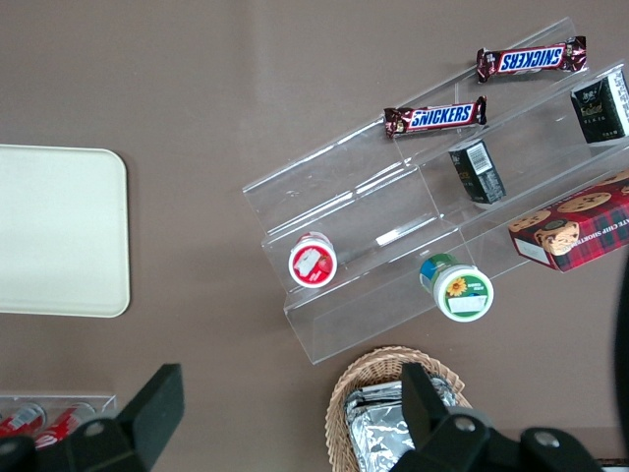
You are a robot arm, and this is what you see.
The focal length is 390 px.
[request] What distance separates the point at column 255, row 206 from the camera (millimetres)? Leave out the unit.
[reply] 572
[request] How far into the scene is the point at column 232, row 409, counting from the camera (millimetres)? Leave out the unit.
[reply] 630
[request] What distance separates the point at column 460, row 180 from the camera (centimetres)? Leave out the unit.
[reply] 51.7
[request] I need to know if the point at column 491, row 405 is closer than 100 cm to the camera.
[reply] Yes.
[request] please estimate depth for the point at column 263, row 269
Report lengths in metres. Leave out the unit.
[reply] 0.591
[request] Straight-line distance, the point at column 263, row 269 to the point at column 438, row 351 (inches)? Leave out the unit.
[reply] 11.8
